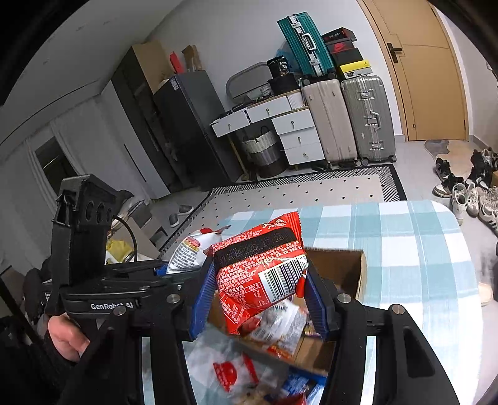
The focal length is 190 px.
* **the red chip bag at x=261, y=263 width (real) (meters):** 0.06
